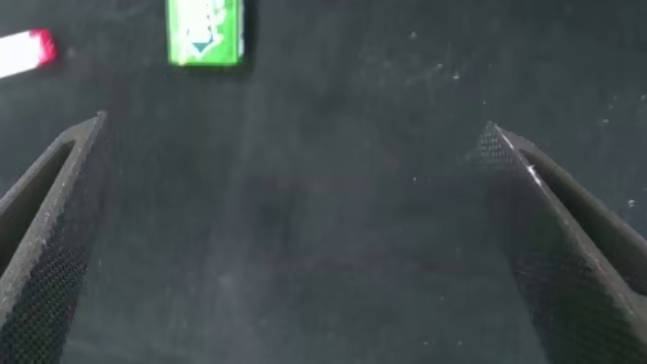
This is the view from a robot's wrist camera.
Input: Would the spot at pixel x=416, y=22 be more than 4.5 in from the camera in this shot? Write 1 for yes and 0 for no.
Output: 1
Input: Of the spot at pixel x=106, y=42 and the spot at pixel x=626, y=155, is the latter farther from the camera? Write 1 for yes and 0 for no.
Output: 1
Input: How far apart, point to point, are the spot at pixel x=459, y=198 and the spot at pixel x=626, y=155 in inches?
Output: 3
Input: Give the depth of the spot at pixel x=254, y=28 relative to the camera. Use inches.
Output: 8
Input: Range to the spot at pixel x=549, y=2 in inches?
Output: 8
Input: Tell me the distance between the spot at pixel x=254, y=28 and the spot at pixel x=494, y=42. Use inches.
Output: 4
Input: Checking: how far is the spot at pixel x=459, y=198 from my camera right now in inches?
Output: 10
